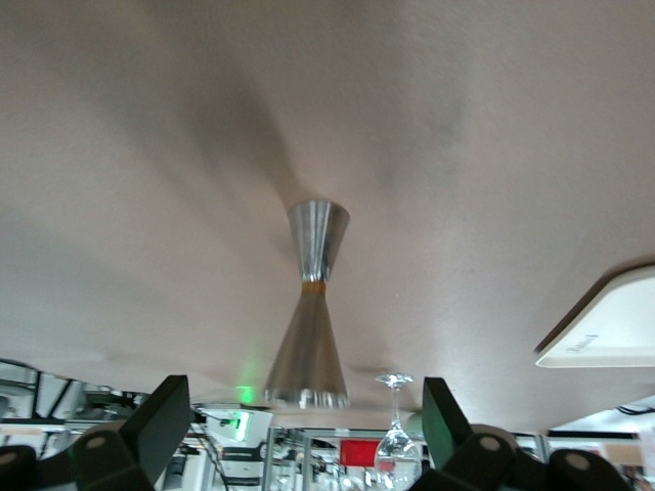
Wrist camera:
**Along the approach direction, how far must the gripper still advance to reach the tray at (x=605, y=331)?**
Still 27.1 cm.

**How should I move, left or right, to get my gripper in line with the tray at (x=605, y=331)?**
From what I can see, right.

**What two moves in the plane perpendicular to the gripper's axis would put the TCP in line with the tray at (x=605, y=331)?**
It's 31.6 cm right and 5.3 cm down in the gripper's frame.

